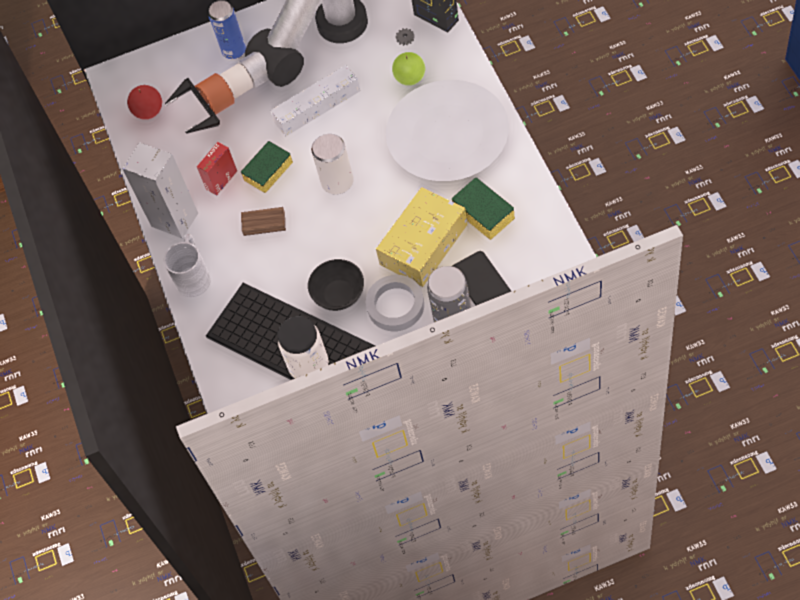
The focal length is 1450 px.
Question: Give the depth of the sponge at pixel <484, 208> relative to the camera. (Unit: feet)
Answer: 9.1

Question: How far is it from the jar at pixel <447, 292> over to the sponge at pixel <484, 208> in feet?
Answer: 0.9

Question: Could you tell me how far apart the spot at <395, 458> and the box at pixel <217, 168> really are in feet?
Answer: 2.5

